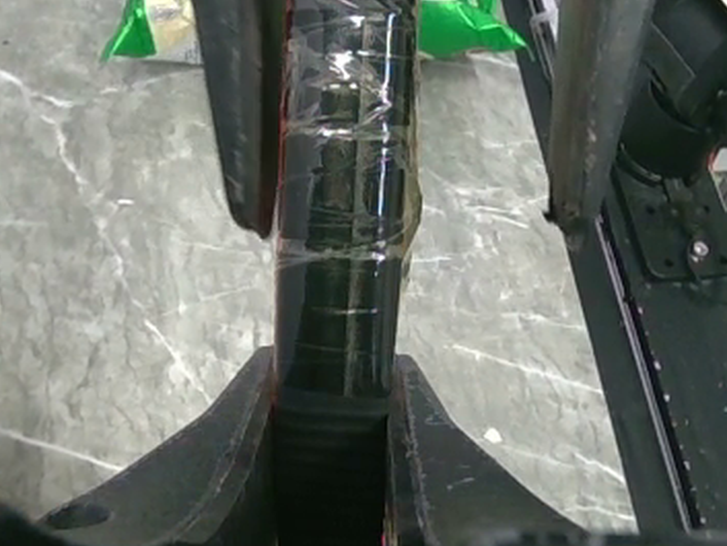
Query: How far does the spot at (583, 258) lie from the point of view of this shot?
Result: 20.6 inches
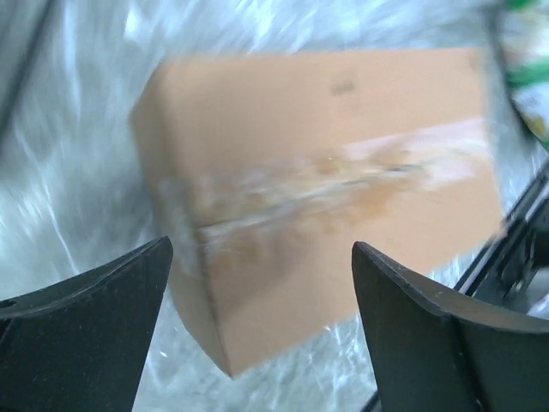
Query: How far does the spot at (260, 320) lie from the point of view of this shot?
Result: 7.1 inches
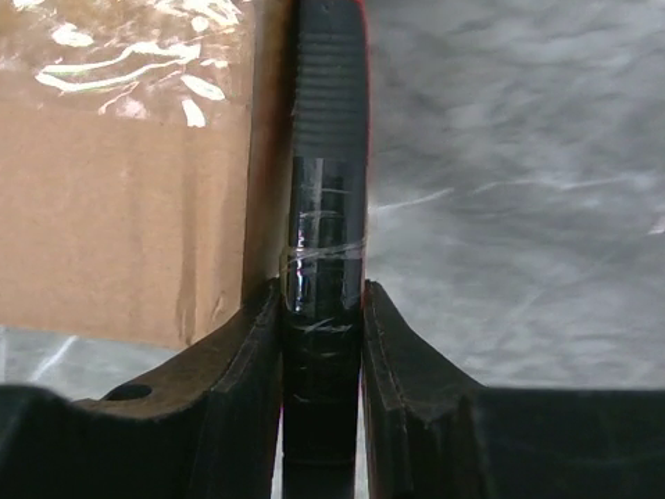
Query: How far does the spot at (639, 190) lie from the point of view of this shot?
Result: 8.1 inches
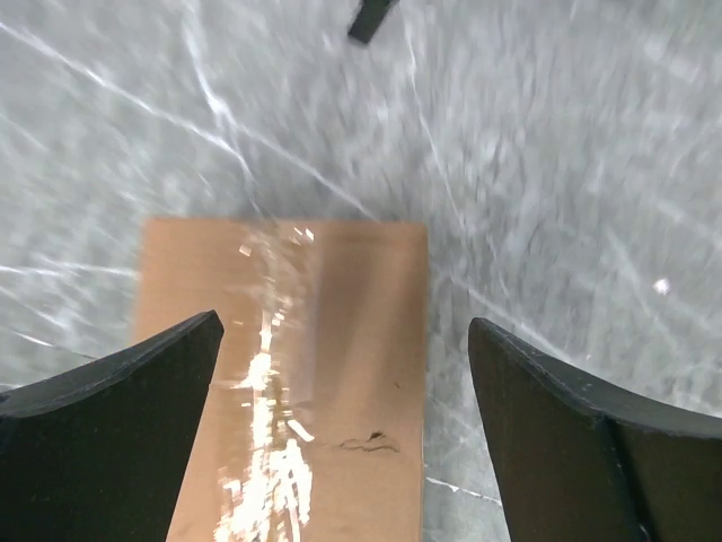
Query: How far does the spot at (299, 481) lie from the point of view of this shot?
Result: 8.7 inches
